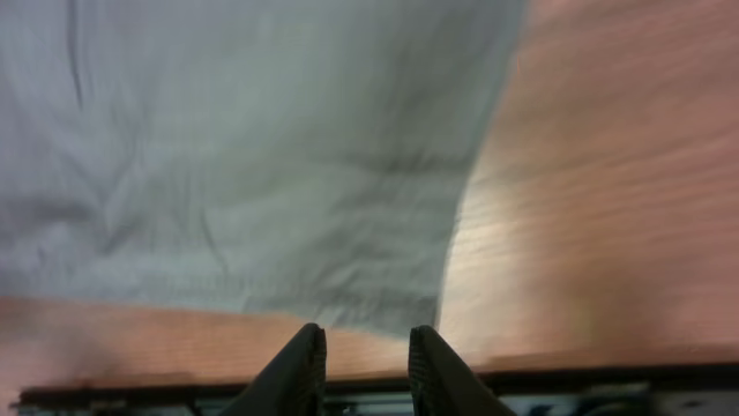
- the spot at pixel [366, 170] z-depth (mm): 251
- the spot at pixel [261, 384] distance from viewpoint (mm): 63
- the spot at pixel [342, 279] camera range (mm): 302
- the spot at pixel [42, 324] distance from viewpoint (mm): 388
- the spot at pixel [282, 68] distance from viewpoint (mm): 223
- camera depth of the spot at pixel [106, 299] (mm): 359
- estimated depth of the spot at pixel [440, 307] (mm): 316
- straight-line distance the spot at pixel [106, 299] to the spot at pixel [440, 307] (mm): 317
